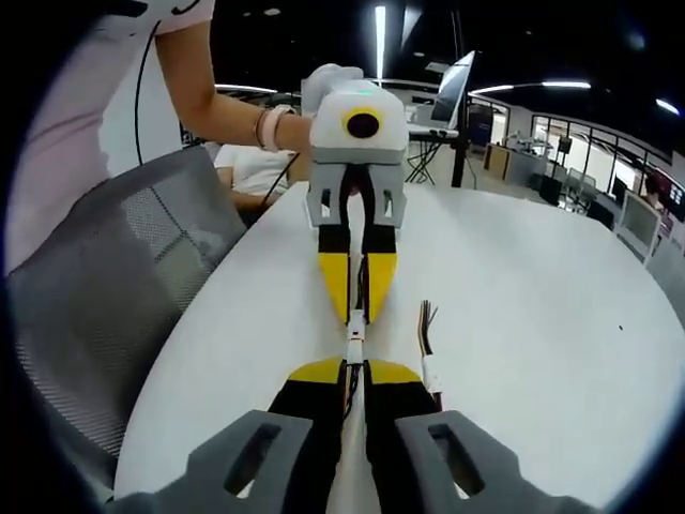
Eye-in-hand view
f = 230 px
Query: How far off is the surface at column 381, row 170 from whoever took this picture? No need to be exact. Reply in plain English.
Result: It's 17 cm away.
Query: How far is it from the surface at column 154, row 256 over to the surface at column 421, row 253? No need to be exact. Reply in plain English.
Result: Approximately 34 cm.
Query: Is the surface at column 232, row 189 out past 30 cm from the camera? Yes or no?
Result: yes
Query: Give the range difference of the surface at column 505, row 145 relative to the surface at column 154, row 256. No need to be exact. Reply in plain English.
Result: It's 382 cm deeper.
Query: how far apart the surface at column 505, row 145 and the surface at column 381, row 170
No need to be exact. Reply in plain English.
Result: Straight line: 605 cm.
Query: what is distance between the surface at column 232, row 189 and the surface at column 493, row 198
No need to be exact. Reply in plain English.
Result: That's roughly 92 cm.
